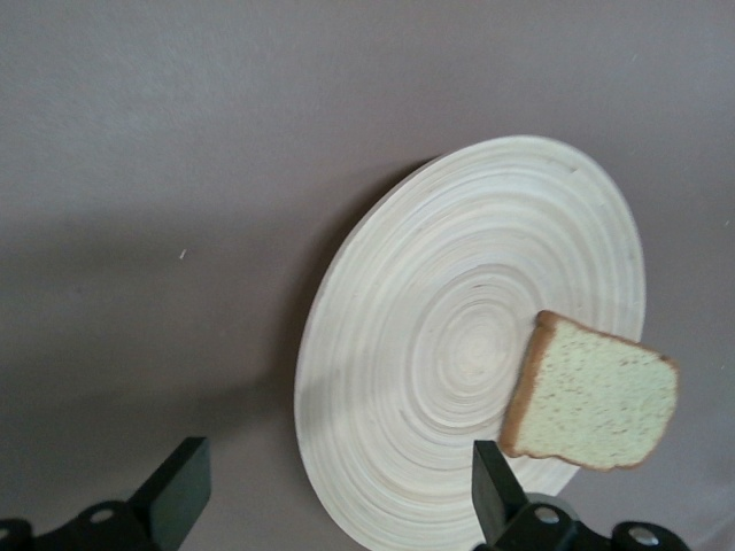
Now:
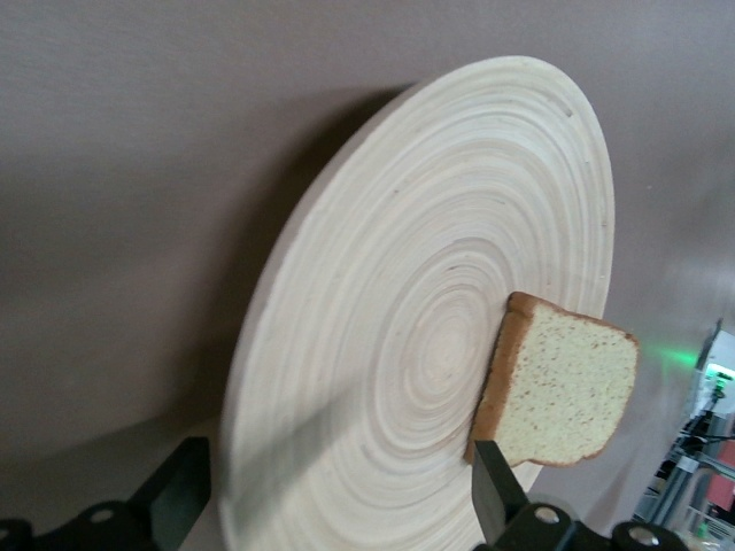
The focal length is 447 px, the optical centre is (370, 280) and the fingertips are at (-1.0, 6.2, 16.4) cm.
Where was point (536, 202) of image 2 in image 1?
[556, 237]
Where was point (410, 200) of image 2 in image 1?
[433, 235]
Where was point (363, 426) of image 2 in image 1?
[401, 395]
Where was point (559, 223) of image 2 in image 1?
[584, 254]
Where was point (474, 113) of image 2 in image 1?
[481, 175]
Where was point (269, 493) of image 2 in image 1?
[325, 415]
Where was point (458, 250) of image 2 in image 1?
[483, 273]
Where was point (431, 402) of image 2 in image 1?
[463, 390]
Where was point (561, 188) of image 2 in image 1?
[579, 227]
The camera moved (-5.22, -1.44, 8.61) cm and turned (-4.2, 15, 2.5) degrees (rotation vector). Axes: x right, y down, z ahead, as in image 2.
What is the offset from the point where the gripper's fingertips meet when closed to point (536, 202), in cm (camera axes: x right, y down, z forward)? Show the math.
Same point in image 1: (556, 237)
Lens distortion: small
Corrected for the turn = (556, 237) rotated by (4.2, -15, -2.5) degrees = (428, 202)
Parallax in x = 428 - 536 = -108 px
Pixels from centre = 428 - 370 = 58 px
Depth = (focal length * move right - pixels from centre * move ahead) / parallax = (447 * (-5.22) - 58 * 8.61) / (-108) = (-2333.34 - 499.38) / (-108) = -2832.72 / (-108) = 26.2 cm
Right of the camera = (x - centre x) * depth / focal length = (536 - 370) * 26.2 / 447 = 9.7 cm
Down from the camera = (y - centre y) * depth / focal length = (202 - 280) * 26.2 / 447 = -4.6 cm
From the fingertips = (right, down, depth) - fingertips = (9.7, -4.6, 26.2) - (-1.0, 6.2, 16.4) = (10.7, -10.8, 9.8) cm
If I closed now, would that point be between the fingertips? no
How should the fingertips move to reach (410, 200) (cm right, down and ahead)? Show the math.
Same point in image 1: (433, 235)
Lens distortion: small
Corrected for the turn = (433, 235) rotated by (4.2, -15, -2.5) degrees = (313, 201)
Parallax in x = 313 - 410 = -97 px
Pixels from centre = 313 - 370 = -57 px
Depth = (focal length * move right - pixels from centre * move ahead) / parallax = (447 * (-5.22) - (-57) * 8.61) / (-97) = (-2333.34 - (-490.77)) / (-97) = -1842.57 / (-97) = 19.0 cm
Right of the camera = (x - centre x) * depth / focal length = (410 - 370) * 19.0 / 447 = 1.7 cm
Down from the camera = (y - centre y) * depth / focal length = (200 - 280) * 19.0 / 447 = -3.4 cm
From the fingertips = (right, down, depth) - fingertips = (1.7, -3.4, 19.0) - (-1.0, 6.2, 16.4) = (2.7, -9.6, 2.6) cm
If I closed now, would that point be between the fingertips? no
